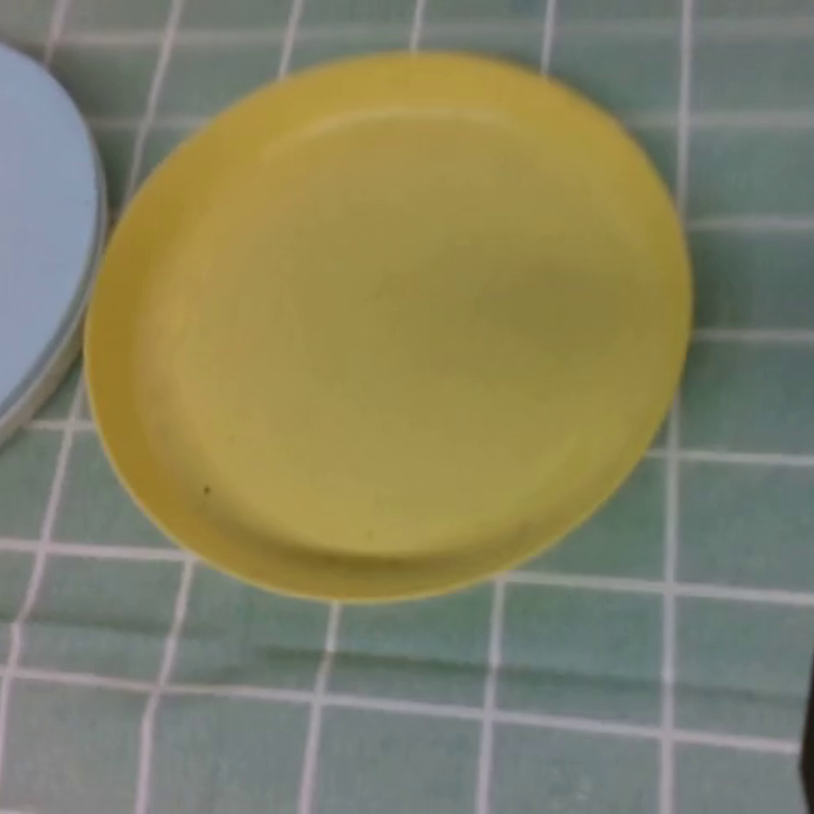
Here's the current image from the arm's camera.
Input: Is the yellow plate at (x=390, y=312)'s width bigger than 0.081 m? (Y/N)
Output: Y.
